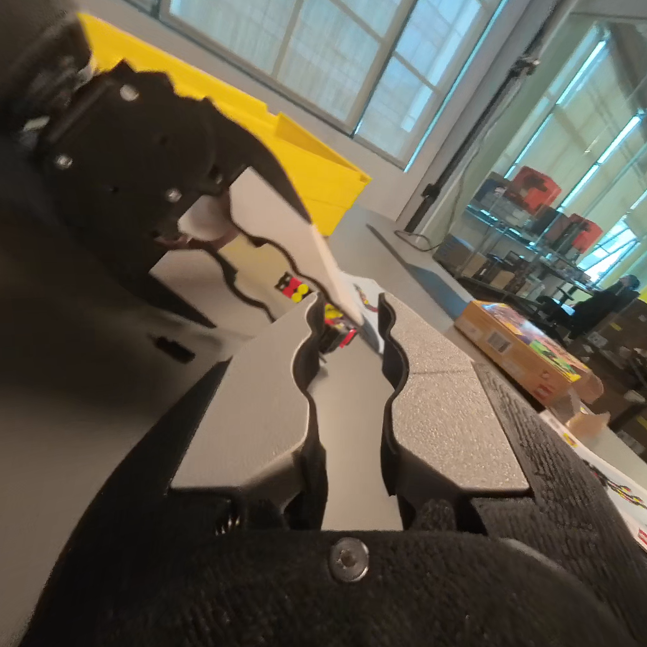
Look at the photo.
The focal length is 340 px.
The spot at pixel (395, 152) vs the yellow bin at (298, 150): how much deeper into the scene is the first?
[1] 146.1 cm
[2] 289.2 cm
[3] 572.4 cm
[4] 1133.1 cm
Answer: [2]
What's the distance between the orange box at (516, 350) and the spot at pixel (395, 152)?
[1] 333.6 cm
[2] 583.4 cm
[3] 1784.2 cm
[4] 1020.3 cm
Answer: [1]
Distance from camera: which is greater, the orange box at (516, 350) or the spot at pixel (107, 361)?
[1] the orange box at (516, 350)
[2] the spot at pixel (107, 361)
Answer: [1]
